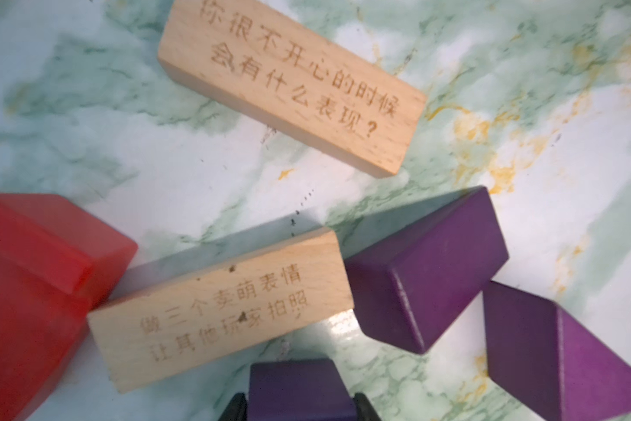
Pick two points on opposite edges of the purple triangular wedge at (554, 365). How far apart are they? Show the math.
Actual size ~ 3.3 cm
Edge pixels: (523, 403), (586, 329)
Size in pixels = sqrt((586 - 523)**2 + (403 - 329)**2) = 97 px
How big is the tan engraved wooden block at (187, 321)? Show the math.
Actual size ~ 7.6 cm
Edge pixels: (101, 352), (344, 267)
Size in pixels = sqrt((344 - 101)**2 + (352 - 267)**2) = 257 px
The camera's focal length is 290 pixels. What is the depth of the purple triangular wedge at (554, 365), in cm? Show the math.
Depth = focal length * actual size / size in pixels = 290 * 3.3 / 97 = 9.9 cm
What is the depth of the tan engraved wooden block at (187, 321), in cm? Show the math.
Depth = focal length * actual size / size in pixels = 290 * 7.6 / 257 = 8.6 cm
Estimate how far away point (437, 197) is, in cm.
10.9
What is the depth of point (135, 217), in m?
0.10
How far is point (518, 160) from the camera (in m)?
0.11
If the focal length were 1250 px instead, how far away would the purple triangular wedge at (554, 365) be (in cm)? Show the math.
Depth = focal length * actual size / size in pixels = 1250 * 3.3 / 97 = 42.5 cm
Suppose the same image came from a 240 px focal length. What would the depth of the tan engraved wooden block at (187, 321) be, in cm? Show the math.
Depth = focal length * actual size / size in pixels = 240 * 7.6 / 257 = 7.1 cm
